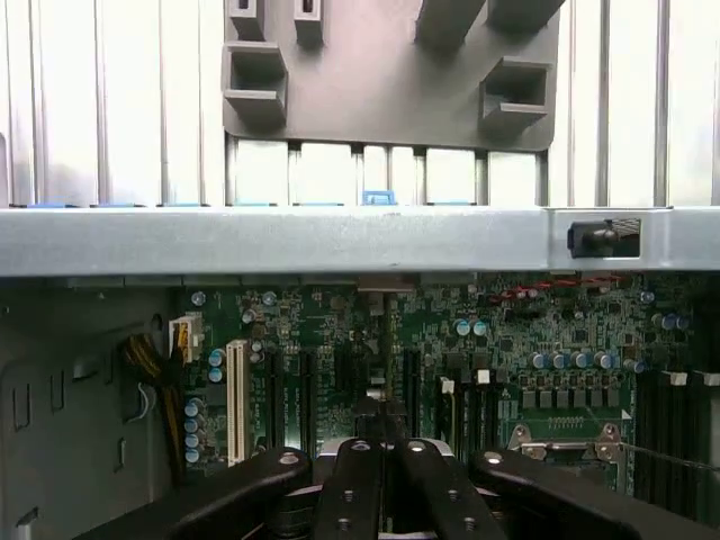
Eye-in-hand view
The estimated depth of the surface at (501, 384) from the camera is 25.4 cm.
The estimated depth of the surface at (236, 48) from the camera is 23.7 cm.
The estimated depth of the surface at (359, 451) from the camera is 10.8 cm.
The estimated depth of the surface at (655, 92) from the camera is 28.8 cm.
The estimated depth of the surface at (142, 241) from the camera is 11.2 cm.
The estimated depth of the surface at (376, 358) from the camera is 26.5 cm.
